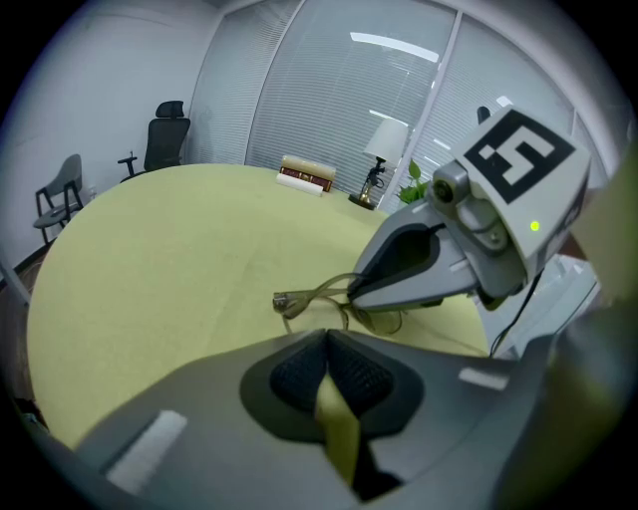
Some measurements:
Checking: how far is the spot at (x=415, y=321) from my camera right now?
16.2cm.

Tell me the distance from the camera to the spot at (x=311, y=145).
82.8cm.

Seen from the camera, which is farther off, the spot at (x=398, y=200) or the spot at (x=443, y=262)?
The spot at (x=398, y=200).

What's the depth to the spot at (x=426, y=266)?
9.9cm.

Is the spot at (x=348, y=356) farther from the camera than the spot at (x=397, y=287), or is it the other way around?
The spot at (x=397, y=287).

